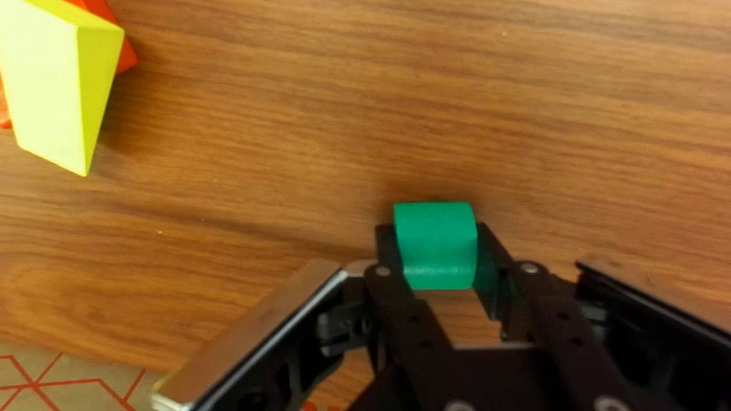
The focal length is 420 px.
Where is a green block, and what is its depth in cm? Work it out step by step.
Position in the image: (435, 224)
Opposite edges: (435, 202), (437, 289)
Size in the image = √((437 − 435)² + (289 − 202)²) = 87 px
Real size ≈ 3.4 cm
Depth = focal length × real size ÷ size in the image = 420 × 3.4 ÷ 87 = 16.4 cm
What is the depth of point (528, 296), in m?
0.108
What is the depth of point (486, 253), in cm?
14.5
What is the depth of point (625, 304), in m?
0.110
